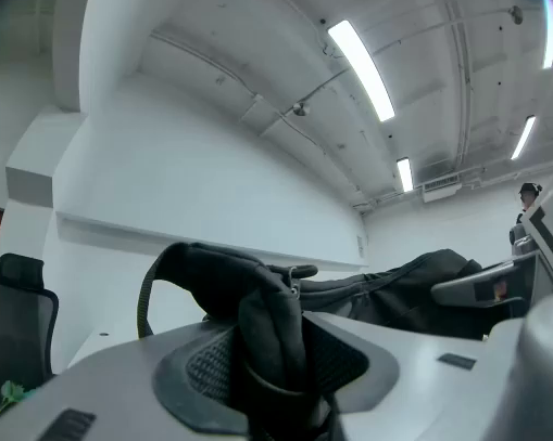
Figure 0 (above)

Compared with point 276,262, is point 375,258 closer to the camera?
no
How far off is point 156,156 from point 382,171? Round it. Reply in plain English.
Best guess: 3.8 meters.
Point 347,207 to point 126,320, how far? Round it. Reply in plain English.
Estimated: 4.1 meters.
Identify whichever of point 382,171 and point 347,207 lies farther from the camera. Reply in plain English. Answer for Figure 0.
The farther one is point 347,207.
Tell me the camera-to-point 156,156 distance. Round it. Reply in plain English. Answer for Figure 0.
1.1 meters from the camera.
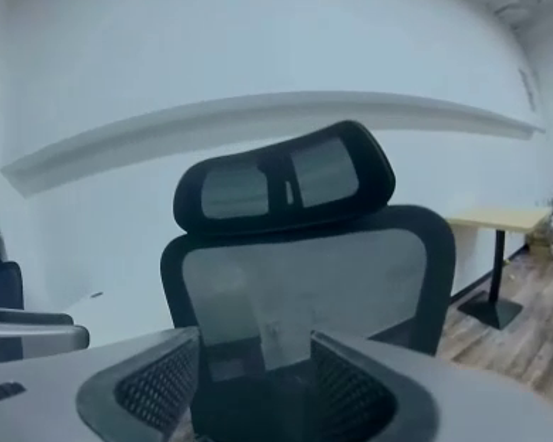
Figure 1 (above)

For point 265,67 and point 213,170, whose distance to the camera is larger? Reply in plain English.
Point 265,67 is the more distant one.
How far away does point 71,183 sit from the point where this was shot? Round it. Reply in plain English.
It's roughly 0.7 meters from the lens.
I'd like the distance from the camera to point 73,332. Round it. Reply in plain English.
0.1 meters.
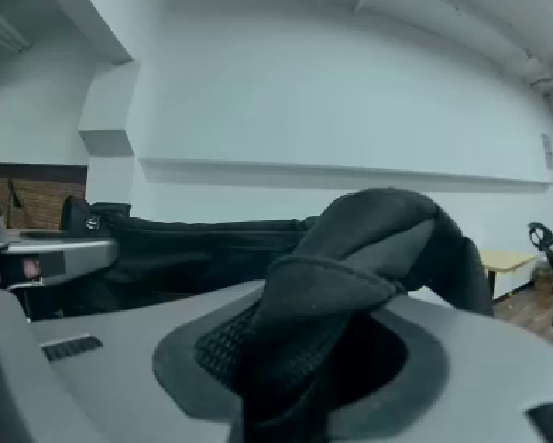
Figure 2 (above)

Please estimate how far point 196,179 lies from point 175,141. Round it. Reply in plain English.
Straight line: 0.3 meters.
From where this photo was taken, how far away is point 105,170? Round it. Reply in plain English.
Approximately 1.2 meters.
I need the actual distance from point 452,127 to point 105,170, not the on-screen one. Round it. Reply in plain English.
2.7 meters
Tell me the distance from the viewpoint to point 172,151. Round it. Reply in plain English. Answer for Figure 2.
It's roughly 1.3 meters from the lens.
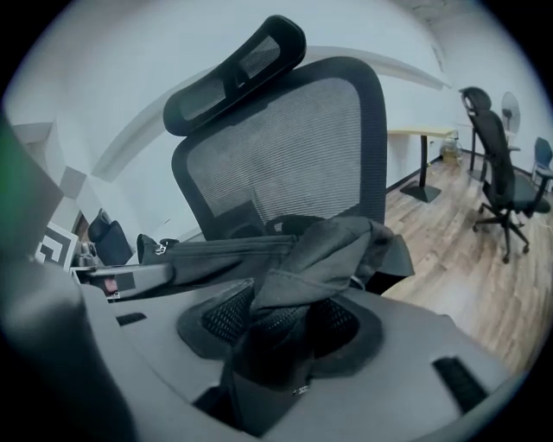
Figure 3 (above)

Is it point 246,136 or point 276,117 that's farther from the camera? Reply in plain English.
Point 246,136 is the more distant one.
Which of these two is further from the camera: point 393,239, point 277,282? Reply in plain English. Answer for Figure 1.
The farther one is point 277,282.
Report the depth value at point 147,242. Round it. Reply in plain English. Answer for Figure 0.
It's roughly 1.0 meters from the lens.
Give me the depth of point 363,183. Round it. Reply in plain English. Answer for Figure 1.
Close to 0.3 meters.
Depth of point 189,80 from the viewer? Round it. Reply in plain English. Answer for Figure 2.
The depth is 1.2 meters.
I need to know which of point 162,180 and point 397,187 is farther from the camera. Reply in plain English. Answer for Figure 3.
That's point 397,187.
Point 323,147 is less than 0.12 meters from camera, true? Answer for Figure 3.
no
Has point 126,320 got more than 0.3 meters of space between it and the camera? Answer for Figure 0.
yes
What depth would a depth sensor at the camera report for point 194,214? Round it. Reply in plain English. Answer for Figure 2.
Point 194,214 sits about 1.4 meters away.
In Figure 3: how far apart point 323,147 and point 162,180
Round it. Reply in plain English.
My estimate is 1.0 meters.
